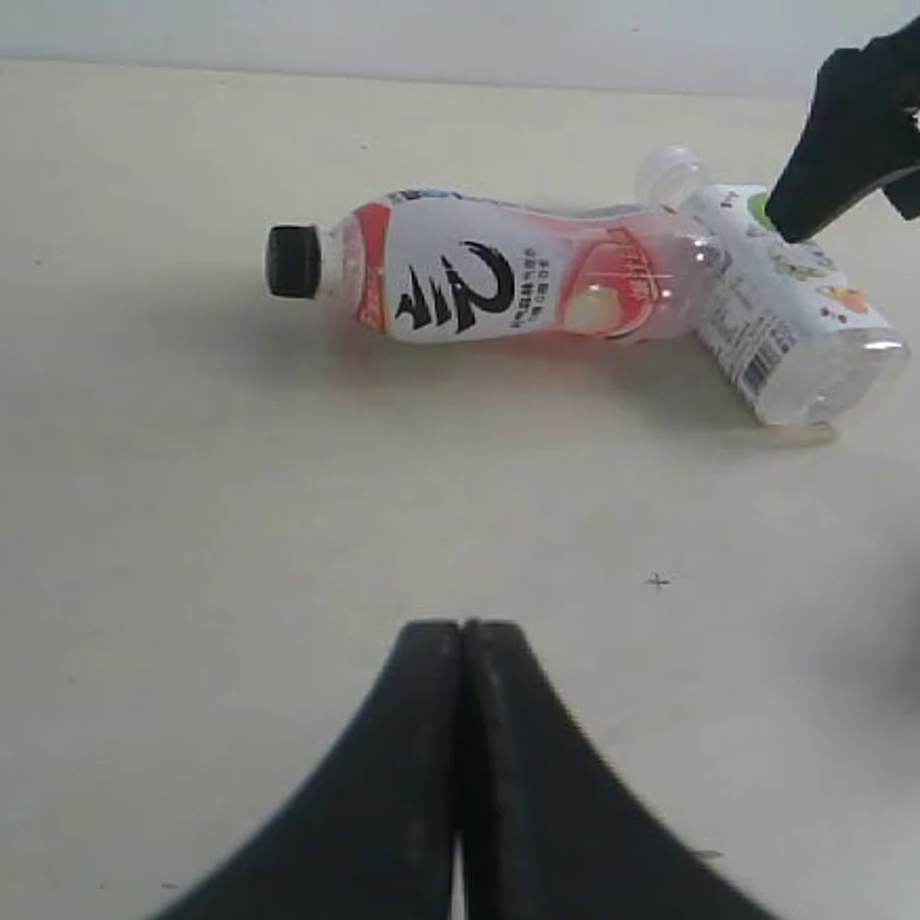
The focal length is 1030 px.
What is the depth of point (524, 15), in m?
0.644
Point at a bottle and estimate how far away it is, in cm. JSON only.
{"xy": [425, 263], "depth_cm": 42.5}
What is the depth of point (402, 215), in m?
0.429
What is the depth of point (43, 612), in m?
0.339
